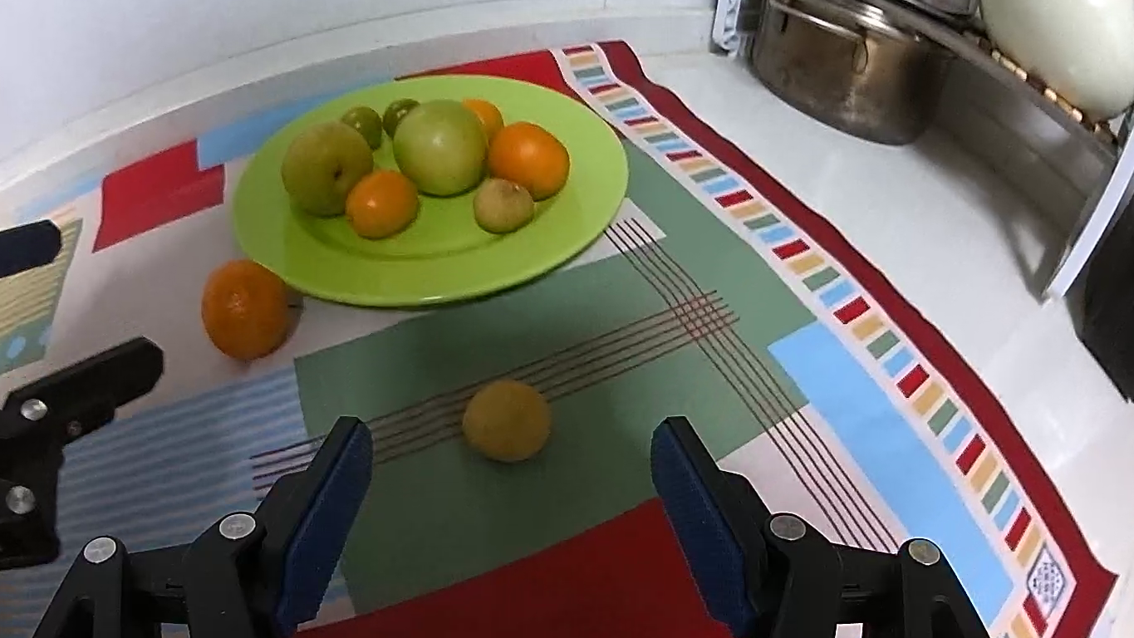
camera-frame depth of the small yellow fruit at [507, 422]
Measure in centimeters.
15.9 centimeters.
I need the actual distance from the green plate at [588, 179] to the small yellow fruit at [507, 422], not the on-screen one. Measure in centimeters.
15.0 centimeters.
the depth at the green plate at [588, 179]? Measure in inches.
10.4 inches.
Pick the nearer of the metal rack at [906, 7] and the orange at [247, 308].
The orange.
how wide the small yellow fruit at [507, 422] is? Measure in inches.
1.1 inches.
